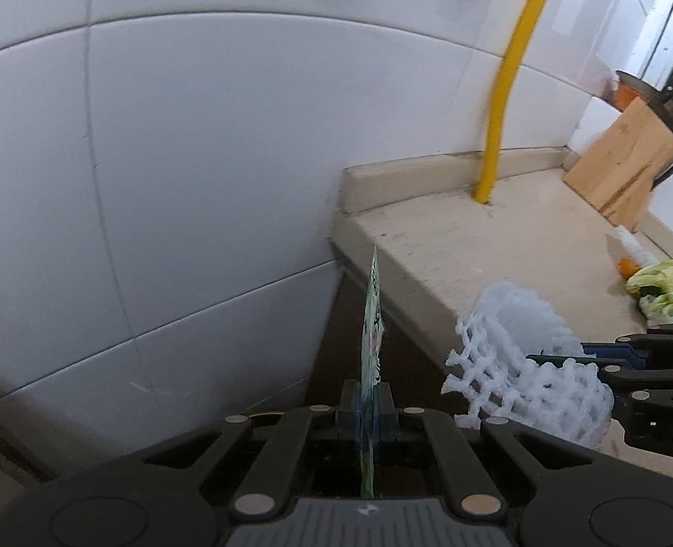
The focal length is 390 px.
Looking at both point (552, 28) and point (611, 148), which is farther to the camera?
point (611, 148)

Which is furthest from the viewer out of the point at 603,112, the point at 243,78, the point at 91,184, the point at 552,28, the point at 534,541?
the point at 603,112

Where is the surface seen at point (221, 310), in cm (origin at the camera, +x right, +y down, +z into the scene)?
(-10.9, 3.4, 35.1)

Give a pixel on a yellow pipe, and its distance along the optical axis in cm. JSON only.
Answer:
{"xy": [510, 71], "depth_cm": 34.6}

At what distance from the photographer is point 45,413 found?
0.861 ft

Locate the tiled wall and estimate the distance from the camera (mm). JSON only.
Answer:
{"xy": [182, 175], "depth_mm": 235}

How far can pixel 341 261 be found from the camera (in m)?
0.424

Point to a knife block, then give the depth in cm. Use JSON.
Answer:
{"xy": [626, 164], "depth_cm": 47.4}

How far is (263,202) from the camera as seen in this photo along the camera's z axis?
30.0 centimetres

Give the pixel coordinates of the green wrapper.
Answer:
(372, 334)

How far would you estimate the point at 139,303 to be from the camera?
278 mm

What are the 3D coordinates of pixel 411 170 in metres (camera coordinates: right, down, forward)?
(0.073, -0.103, 0.368)

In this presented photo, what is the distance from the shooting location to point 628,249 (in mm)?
401

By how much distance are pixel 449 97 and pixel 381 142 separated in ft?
0.304

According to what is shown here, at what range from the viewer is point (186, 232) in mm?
268

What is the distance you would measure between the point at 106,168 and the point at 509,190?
0.480 m

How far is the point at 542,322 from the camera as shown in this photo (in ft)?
0.500

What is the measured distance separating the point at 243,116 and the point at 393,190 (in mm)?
179

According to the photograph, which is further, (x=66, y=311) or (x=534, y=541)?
(x=66, y=311)

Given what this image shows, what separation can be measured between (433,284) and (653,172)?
0.468 metres

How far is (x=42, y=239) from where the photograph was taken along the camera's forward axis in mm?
189
